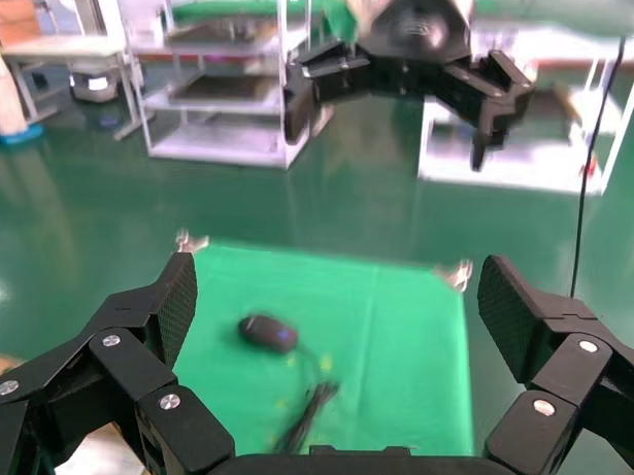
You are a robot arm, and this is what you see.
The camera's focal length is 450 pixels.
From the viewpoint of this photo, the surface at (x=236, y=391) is 65.1 cm away.
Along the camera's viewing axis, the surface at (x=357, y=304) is 79.3 cm out.
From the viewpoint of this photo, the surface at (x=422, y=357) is 70.1 cm away.
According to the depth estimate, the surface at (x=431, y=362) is 69.4 cm from the camera.
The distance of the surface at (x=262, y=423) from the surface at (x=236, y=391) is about 6.8 cm.
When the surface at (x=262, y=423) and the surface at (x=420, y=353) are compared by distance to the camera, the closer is the surface at (x=262, y=423).
